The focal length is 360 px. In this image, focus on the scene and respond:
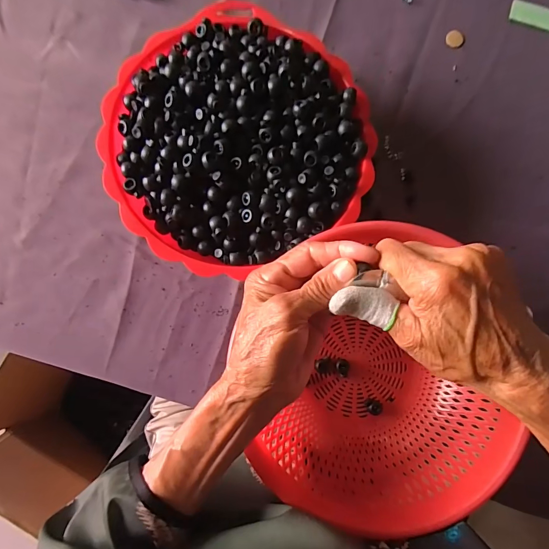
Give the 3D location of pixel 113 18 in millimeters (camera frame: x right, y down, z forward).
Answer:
(-181, -282, 435)

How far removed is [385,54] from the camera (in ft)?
1.447

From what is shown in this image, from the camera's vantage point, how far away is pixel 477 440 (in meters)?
0.316

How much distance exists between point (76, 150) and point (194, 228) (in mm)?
182

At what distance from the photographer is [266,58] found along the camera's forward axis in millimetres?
341

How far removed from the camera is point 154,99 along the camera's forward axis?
0.339 metres

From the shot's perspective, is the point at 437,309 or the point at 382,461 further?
the point at 382,461

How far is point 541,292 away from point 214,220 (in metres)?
0.380

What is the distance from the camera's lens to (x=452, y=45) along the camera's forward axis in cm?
44.7

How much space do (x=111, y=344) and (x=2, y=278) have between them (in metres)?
0.136

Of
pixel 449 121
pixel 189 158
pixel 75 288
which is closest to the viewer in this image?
pixel 189 158

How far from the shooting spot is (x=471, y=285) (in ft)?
0.620

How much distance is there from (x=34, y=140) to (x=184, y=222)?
218 mm

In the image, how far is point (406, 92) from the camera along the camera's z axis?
43.5 centimetres

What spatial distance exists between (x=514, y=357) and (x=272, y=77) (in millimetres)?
295

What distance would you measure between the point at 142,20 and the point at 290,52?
20.7cm

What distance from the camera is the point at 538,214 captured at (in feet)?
1.386

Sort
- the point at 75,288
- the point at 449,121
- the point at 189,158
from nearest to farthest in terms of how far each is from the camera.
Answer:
the point at 189,158 → the point at 75,288 → the point at 449,121

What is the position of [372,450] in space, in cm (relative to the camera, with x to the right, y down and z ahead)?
(10.2, 18.6, 35.5)

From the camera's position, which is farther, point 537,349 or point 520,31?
point 520,31

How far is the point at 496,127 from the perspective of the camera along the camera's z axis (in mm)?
432

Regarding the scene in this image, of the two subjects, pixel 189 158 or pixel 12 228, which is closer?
pixel 189 158

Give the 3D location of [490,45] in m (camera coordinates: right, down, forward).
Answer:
(0.256, -0.265, 0.450)
